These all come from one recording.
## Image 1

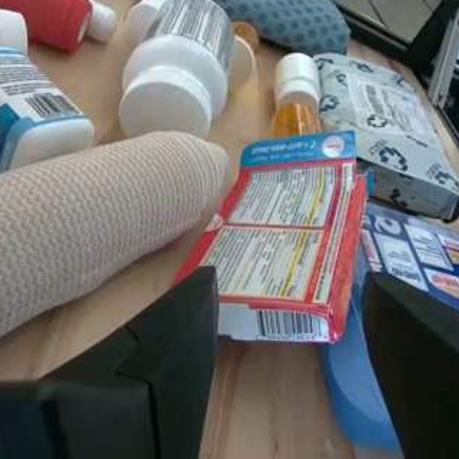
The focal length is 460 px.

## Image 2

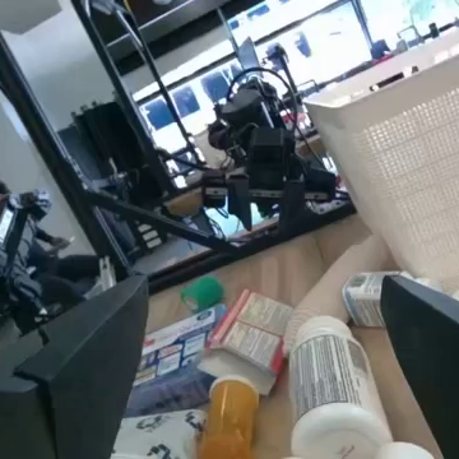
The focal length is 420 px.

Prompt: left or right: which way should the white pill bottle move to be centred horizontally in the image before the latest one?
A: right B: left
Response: A

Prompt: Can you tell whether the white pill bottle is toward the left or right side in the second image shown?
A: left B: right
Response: B

